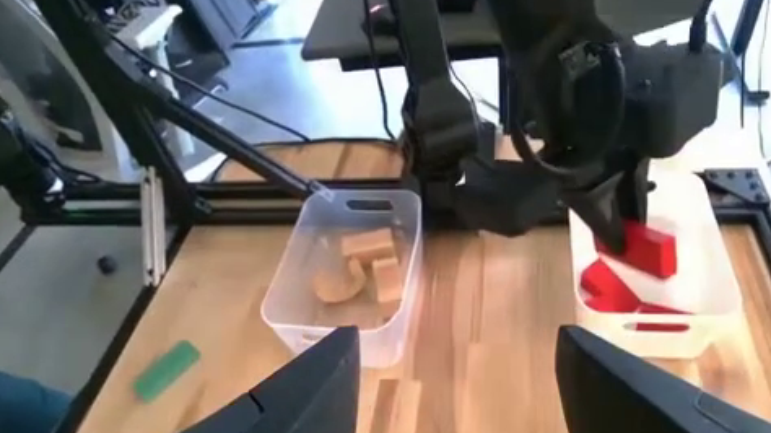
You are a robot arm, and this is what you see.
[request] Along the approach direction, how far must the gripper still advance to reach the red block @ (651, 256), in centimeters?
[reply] Around 22.7 centimeters to go.
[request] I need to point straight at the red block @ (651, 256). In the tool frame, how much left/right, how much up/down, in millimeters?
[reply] Shift 144 millimeters to the right and 66 millimeters down.
